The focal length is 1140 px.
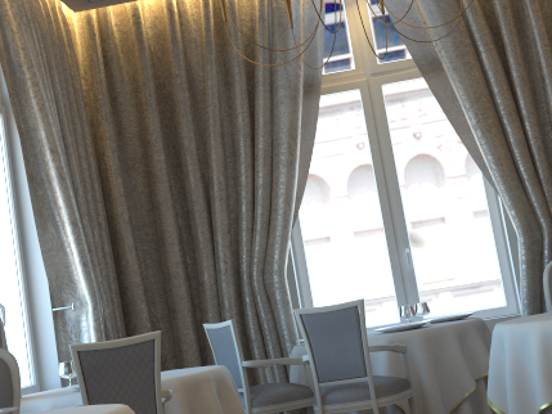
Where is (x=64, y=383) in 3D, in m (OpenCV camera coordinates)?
(-1.63, 1.36, 8.86)

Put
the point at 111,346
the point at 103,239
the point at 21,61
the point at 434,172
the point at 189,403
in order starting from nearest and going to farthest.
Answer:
the point at 111,346 → the point at 189,403 → the point at 21,61 → the point at 103,239 → the point at 434,172

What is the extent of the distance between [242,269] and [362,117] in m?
7.38

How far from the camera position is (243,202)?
9910 millimetres

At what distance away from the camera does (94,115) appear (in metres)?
10.2

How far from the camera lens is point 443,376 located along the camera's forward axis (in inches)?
322

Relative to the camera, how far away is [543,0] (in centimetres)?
1003

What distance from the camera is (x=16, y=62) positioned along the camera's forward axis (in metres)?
8.54

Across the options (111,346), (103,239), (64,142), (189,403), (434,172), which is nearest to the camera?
(111,346)

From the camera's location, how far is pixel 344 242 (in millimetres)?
16729

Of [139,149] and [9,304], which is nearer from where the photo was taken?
[9,304]

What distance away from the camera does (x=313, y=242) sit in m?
16.8

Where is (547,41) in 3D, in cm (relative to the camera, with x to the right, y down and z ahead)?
(232, -142, 976)

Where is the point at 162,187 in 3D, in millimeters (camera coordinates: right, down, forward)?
(-994, -177, 9988)

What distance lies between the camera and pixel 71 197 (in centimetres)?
867

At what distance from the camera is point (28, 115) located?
8621 millimetres

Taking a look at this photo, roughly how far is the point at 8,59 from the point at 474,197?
31.0 feet

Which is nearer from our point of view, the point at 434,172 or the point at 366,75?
the point at 366,75

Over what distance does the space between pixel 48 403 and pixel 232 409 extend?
1127mm

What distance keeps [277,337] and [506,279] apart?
2086 millimetres

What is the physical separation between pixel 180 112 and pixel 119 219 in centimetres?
109

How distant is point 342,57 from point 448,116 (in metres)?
7.13

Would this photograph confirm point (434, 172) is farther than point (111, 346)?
Yes
